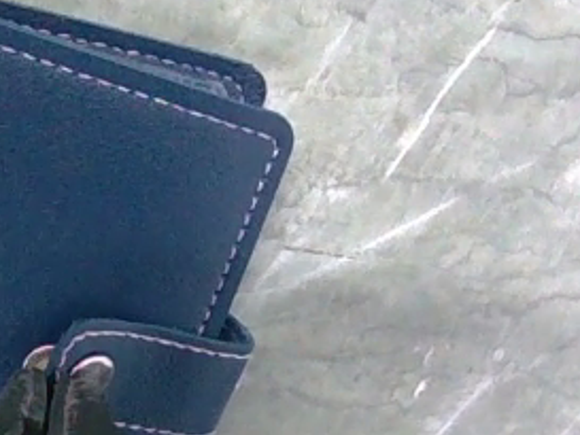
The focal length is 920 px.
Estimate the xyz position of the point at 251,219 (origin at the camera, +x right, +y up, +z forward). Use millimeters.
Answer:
(-7, 0, 153)

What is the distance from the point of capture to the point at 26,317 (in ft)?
0.476

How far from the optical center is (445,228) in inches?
7.32

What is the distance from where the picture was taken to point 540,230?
19.3 cm

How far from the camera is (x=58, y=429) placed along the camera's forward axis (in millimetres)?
111

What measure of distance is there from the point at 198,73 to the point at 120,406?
5.7cm

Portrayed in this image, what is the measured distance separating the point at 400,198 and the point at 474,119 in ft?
0.063

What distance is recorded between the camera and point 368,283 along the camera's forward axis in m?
0.184

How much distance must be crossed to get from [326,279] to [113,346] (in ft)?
0.161

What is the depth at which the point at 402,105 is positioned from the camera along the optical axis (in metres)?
0.176

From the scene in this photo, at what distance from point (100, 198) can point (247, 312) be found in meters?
0.045

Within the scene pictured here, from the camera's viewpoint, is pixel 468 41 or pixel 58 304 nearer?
pixel 58 304

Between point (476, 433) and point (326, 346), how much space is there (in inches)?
1.64

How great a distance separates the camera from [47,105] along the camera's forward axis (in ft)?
0.448

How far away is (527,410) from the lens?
20.5 centimetres

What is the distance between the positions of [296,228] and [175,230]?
0.033m

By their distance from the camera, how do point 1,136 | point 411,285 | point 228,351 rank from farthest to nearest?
point 411,285 → point 228,351 → point 1,136

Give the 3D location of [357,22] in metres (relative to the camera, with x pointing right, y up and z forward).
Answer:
(0.011, 0.034, 0.168)

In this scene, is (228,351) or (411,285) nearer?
(228,351)

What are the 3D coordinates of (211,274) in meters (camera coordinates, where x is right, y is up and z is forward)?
(-0.013, -0.009, 0.153)

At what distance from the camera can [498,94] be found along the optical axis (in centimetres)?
18.1

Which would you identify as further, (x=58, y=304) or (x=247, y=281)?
(x=247, y=281)

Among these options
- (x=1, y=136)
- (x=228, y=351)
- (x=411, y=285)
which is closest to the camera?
(x=1, y=136)
